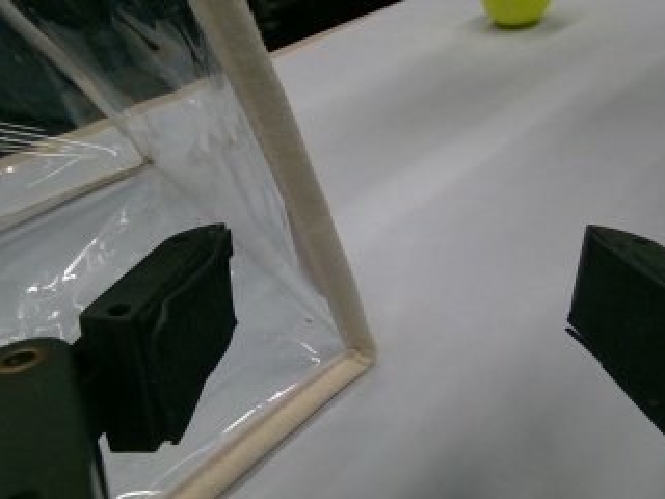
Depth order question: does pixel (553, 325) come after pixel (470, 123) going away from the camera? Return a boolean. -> false
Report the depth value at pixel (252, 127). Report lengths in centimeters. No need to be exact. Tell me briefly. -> It's about 11 cm away.
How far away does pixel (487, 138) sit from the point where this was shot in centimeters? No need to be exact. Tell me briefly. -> Around 27 cm.
